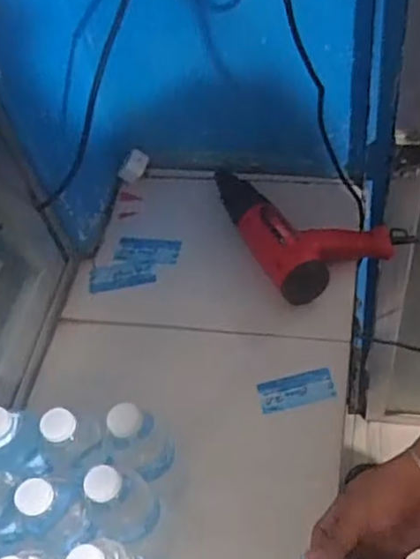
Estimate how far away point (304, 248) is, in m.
0.926
